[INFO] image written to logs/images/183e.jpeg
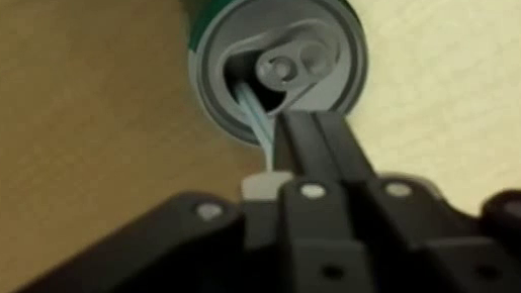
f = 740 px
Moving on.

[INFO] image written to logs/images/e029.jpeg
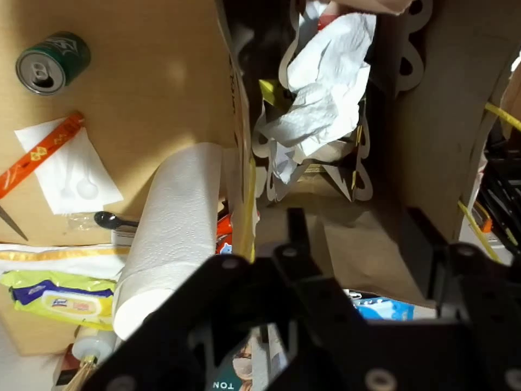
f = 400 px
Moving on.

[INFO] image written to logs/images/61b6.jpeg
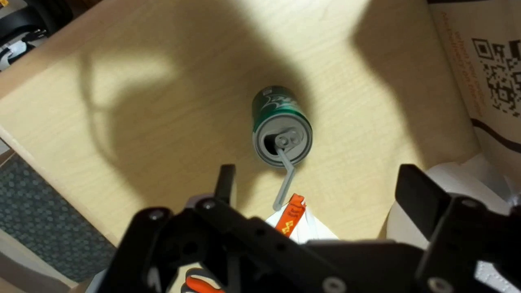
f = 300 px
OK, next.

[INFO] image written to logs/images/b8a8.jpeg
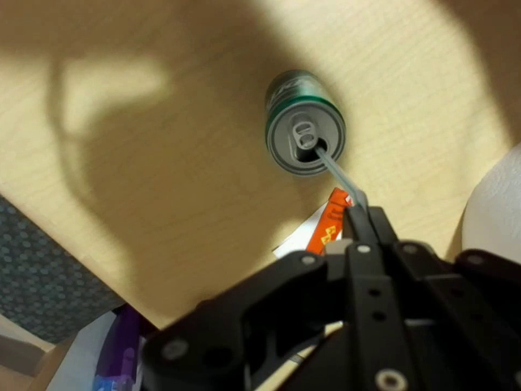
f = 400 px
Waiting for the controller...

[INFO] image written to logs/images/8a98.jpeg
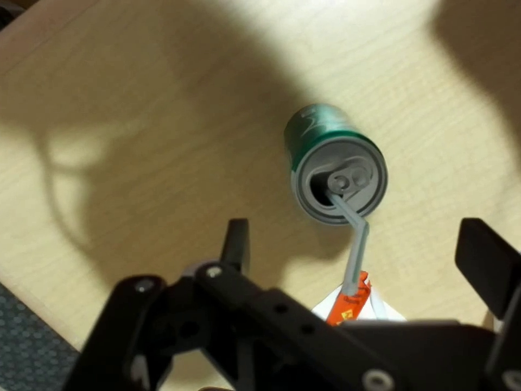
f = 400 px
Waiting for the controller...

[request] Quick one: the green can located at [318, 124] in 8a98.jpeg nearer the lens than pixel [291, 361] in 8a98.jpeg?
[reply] No.
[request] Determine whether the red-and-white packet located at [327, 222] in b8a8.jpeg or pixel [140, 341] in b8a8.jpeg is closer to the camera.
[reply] The red-and-white packet located at [327, 222] in b8a8.jpeg.
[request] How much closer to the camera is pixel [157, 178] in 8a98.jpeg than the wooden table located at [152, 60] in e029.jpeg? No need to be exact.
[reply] 10 inches.
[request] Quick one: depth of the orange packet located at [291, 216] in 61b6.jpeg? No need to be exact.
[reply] 17 inches.
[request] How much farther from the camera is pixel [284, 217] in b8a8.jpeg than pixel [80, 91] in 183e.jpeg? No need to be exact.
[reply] 3 inches.
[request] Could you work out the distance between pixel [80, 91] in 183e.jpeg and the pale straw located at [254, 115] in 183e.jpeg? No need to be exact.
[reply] 5 inches.
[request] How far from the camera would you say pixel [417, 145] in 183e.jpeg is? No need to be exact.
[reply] 14 inches.
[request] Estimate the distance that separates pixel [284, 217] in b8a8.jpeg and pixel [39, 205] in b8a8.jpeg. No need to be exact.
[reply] 10 inches.
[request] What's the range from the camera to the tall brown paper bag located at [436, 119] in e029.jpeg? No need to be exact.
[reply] 13 inches.
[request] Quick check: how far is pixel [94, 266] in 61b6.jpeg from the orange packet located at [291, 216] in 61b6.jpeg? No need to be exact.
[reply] 28 inches.
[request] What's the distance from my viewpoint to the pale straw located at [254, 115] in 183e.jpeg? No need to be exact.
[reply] 9 inches.
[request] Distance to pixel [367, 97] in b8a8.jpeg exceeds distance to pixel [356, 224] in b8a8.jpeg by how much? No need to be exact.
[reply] 8 inches.
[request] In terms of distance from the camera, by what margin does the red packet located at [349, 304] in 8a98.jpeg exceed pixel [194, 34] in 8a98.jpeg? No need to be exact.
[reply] 3 inches.
